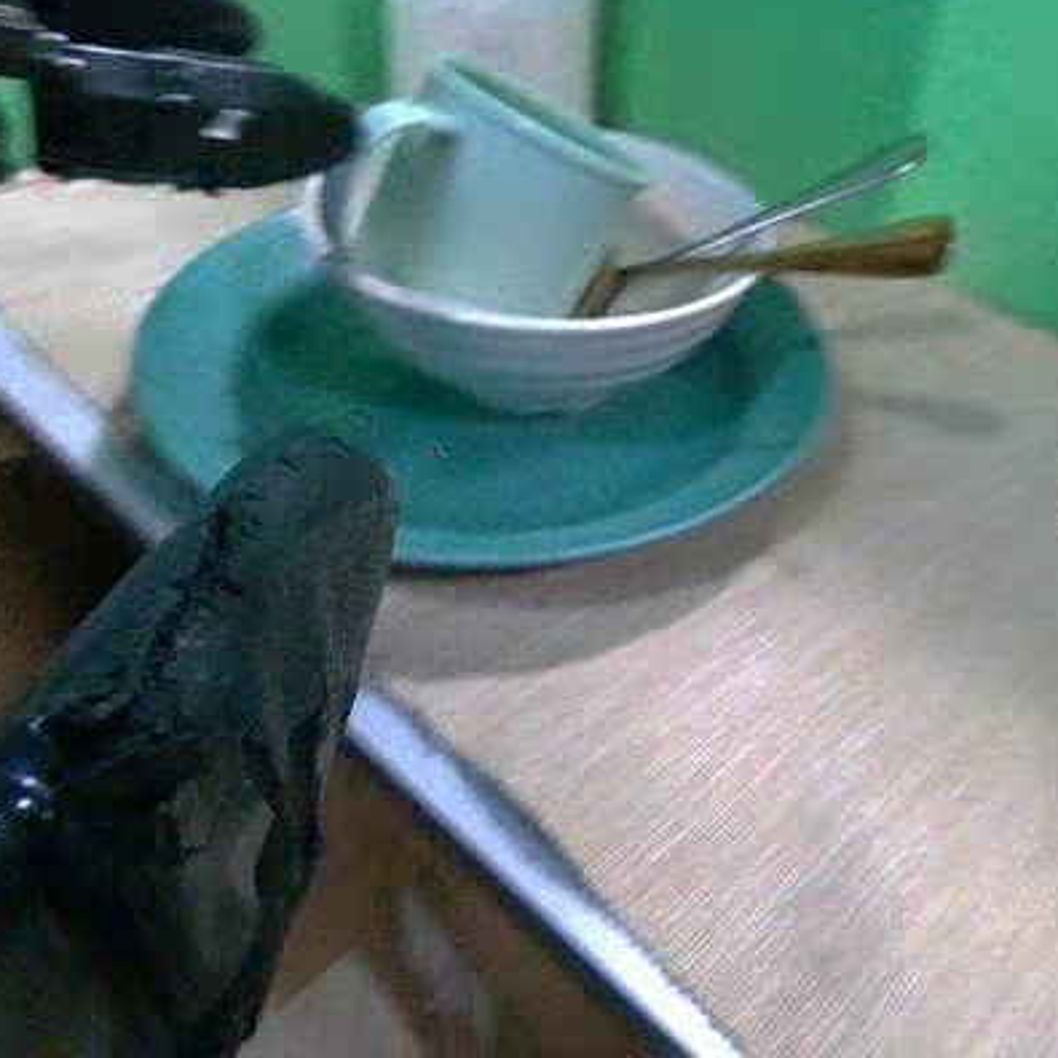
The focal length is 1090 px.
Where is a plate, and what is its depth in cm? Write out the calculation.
Position in the image: (255, 349)
Edges: (136, 357), (803, 454)
Size in the image = √((803 - 136)² + (454 - 357)²) = 674 px
Actual size ≈ 20.6 cm
Depth = focal length · actual size / size in the image = 1090 · 20.6 / 674 = 33.3 cm
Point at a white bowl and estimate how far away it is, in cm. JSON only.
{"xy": [512, 362], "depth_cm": 30.2}
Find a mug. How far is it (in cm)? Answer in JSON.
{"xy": [499, 199], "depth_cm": 31.9}
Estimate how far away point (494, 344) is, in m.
0.29
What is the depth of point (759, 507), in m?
0.34
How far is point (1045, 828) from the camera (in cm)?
26.3
